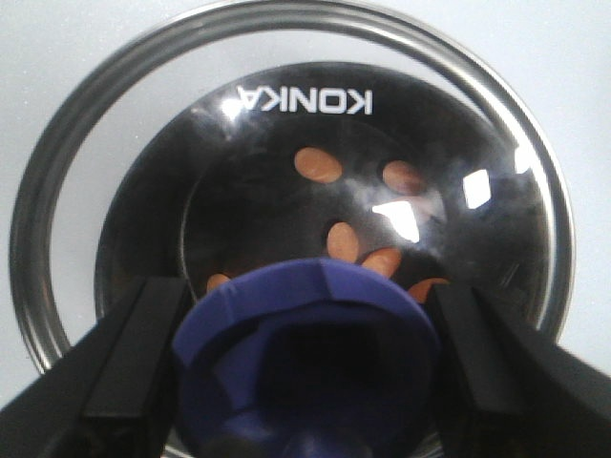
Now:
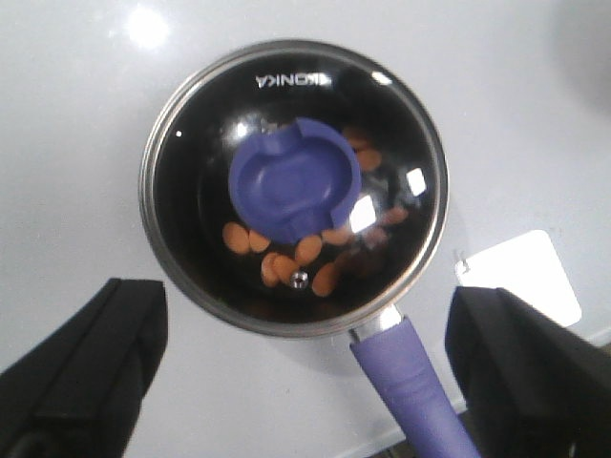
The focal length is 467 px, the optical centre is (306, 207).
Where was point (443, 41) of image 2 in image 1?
[547, 55]
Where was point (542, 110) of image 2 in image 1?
out of view
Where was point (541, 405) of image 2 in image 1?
on the gripper
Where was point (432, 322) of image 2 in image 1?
hidden
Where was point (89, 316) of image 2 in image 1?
on the gripper
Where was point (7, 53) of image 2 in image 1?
out of view
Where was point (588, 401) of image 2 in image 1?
on the gripper
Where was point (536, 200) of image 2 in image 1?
out of view
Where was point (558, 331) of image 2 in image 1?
on the gripper
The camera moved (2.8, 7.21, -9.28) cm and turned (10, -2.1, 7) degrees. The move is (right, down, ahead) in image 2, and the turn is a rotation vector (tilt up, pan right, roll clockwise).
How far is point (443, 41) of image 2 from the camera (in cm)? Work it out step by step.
Same point in image 1: (547, 55)
Lens distortion: small
Corrected for the turn = (547, 55) rotated by (-10, 2.1, -7) degrees = (542, 111)
Disparity in x = 542 - 443 = 99 px
Pixels from centre = 542 - 306 = 236 px
Depth = (focal length * move right - pixels from centre * move ahead) / disparity = (467 * 2.8 - 236 * (-9.28)) / 99 = (1307.6 - (-2190.08)) / 99 = 3497.68 / 99 = 35.3 cm
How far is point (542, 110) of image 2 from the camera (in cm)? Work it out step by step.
Same point in image 1: out of view, so can't triangulate
Estimated depth ≈ 35.2 cm
